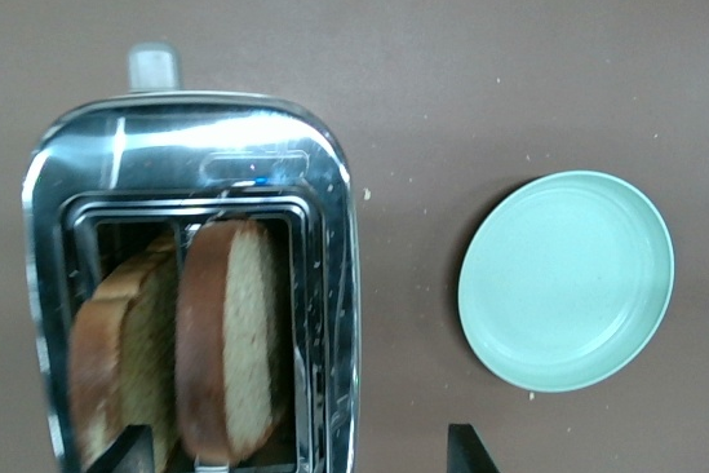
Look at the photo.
The bread slice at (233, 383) and the toaster differ in distance from the gripper's fingertips, and the closer object is the bread slice.
To line the plate at (566, 282) up with the gripper, the robot's other arm would have to move it in this image to the left.
toward the toaster, the camera-relative depth direction for the plate at (566, 282): closer
Toward the plate at (566, 282), the bread slice must move in the image in this vertical direction: up.
